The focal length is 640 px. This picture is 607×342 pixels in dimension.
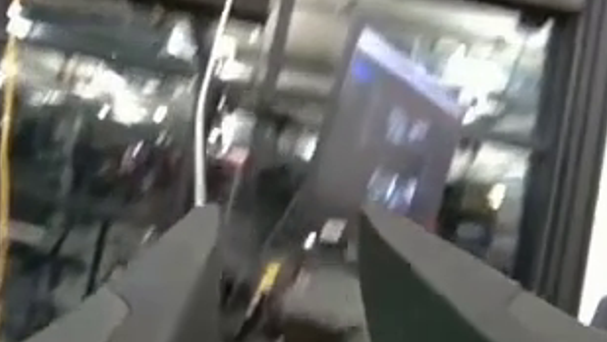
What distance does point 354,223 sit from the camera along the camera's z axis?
4.159ft

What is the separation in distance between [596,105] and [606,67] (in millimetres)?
165

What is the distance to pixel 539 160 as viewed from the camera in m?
3.821

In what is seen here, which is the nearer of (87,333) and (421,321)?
(87,333)

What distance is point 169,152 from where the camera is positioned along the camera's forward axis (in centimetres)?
358.3

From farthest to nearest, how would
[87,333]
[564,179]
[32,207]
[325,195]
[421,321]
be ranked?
[32,207] → [564,179] → [325,195] → [421,321] → [87,333]

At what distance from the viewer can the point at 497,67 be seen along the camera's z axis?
385.3 centimetres

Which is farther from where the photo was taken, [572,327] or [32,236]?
[32,236]

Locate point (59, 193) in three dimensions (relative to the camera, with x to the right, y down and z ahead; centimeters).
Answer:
(-136.1, 12.8, 343.1)

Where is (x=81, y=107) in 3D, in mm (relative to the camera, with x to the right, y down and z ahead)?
(-1258, -359, 3463)

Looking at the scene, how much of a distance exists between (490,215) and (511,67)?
0.877 m

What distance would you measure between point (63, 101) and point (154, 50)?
23.18 inches

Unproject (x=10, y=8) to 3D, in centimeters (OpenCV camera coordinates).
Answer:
(-154.7, -85.3, 314.5)

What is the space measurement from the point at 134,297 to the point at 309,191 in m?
1.026

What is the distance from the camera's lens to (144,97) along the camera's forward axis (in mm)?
3549

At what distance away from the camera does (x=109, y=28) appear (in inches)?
137.03

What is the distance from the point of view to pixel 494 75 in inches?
151.53

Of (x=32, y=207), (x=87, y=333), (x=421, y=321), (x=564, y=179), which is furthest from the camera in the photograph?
(x=32, y=207)

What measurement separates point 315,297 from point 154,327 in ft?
4.003

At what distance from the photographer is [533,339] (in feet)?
0.220

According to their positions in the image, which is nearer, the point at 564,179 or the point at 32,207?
the point at 564,179

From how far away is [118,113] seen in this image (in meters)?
3.514

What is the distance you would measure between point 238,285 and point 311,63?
10.394 ft
